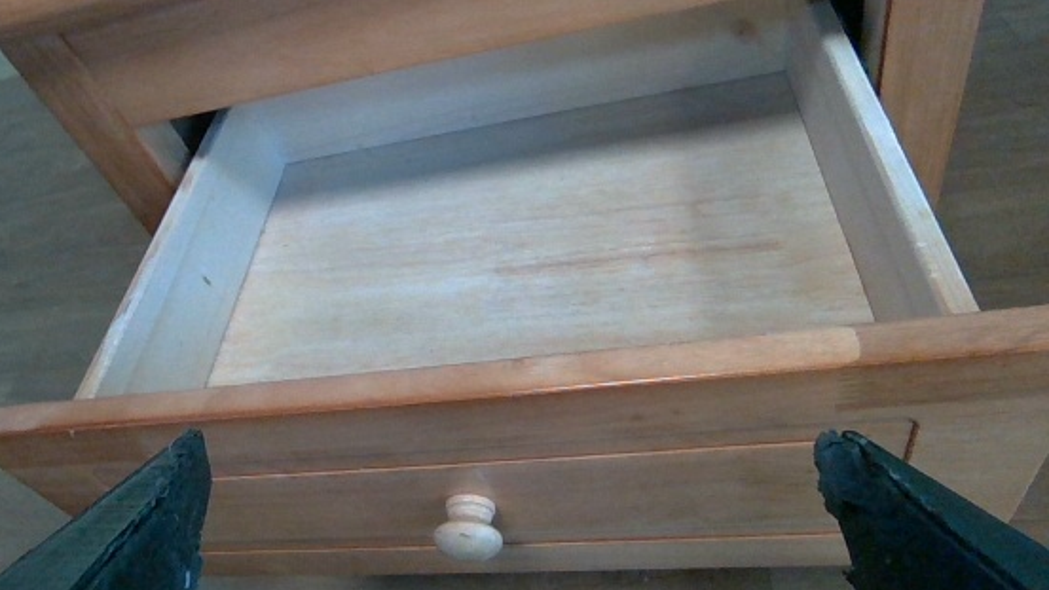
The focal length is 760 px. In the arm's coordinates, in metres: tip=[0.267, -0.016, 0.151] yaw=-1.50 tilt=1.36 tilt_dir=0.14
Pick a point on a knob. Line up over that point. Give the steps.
Knob: at (469, 530)
Going straight down, the gripper lands: below the picture
Error right in the picture ≈ -0.049 m
Error up in the picture ≈ 0.078 m
Picture right, in the arm's axes = (cos(yaw), sin(yaw)) = (cos(-1.50), sin(-1.50)) = (0.071, -0.997)
Picture up, in the arm's axes = (-sin(yaw), cos(yaw)) = (0.997, 0.071)
Move = error right × picture right + error up × picture up = -0.049 × (0.071, -0.997) + 0.078 × (0.997, 0.071) = (0.074, 0.054) m
New position = tip + move = (0.267, -0.016) + (0.074, 0.054) = (0.341, 0.038) m
Length of the move = √(0.074² + 0.054²) = 0.092 m
Lined up to begin with (within 0.02 m)? 0.092 ≥ 0.02, so no
